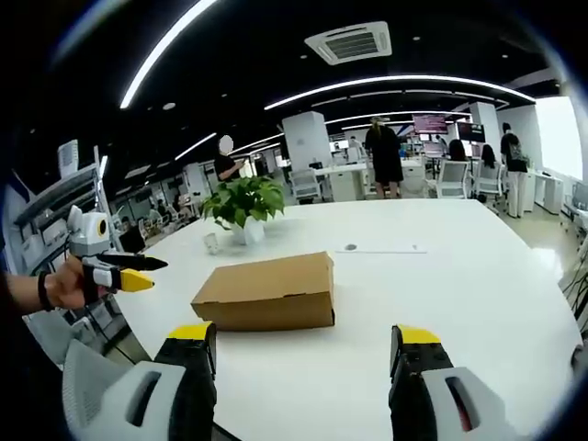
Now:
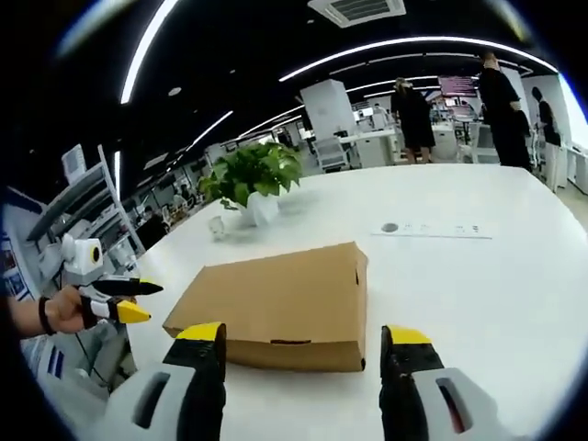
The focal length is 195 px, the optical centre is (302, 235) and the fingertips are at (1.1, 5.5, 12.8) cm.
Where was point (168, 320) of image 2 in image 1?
[195, 299]
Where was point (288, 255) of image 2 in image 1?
[277, 259]
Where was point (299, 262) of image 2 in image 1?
[286, 263]
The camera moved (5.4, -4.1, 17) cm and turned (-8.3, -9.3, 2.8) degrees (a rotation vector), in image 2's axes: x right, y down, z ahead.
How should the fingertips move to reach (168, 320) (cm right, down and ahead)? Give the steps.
In image 1: (195, 299)
Lens distortion: too large to triangulate
Depth ~ 23.5 cm
Right of the camera ~ -21.5 cm
Down from the camera ~ 13.5 cm
From the fingertips = (right, down, depth) - fingertips = (-21.5, 13.5, 23.5) - (1.1, 5.5, 12.8) = (-22.6, 8.0, 10.7) cm
Between the fingers? no
